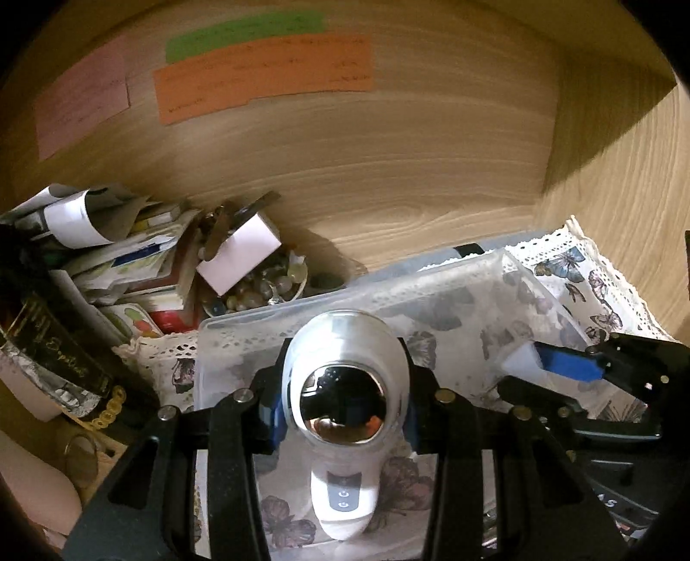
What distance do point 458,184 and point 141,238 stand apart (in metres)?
0.346

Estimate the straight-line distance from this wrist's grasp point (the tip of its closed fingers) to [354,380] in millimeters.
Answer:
56

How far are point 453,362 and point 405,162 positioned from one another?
213 millimetres

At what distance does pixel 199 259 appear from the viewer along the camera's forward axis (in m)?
0.201

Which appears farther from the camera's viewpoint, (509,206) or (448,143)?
(509,206)

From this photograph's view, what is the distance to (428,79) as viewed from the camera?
212 millimetres

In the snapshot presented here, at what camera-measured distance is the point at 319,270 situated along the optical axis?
320 mm

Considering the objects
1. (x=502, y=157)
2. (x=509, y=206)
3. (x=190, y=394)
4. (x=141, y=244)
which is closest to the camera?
(x=141, y=244)

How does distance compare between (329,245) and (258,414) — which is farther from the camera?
(329,245)

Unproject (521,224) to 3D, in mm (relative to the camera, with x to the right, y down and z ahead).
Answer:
(306, -94, 383)

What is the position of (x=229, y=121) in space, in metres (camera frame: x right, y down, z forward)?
(-0.106, -0.143, 0.195)

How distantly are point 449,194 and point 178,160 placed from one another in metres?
0.315

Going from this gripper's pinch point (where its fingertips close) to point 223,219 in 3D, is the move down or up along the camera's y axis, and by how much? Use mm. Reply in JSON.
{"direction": "up", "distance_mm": 82}

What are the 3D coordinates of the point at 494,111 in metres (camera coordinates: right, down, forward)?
(0.189, -0.212, 0.247)

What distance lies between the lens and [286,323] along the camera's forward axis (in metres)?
0.216

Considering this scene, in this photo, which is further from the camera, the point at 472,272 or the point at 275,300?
the point at 472,272

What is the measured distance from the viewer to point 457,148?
10.76 inches

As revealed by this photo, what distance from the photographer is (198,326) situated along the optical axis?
0.197 metres

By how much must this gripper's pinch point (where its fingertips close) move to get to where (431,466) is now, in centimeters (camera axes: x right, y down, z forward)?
(6.0, 9.7, 1.4)

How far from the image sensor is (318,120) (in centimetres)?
21.9

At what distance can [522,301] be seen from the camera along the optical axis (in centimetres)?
25.5

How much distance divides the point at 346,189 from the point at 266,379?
23.1 centimetres

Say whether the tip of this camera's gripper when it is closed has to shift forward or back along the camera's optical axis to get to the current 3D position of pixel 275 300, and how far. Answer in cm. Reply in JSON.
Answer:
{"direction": "forward", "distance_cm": 8.7}

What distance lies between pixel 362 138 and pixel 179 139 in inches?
7.14

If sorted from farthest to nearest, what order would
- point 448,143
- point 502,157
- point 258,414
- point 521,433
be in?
point 502,157 → point 448,143 → point 258,414 → point 521,433

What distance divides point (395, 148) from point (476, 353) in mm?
223

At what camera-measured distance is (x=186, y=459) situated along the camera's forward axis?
0.052 metres
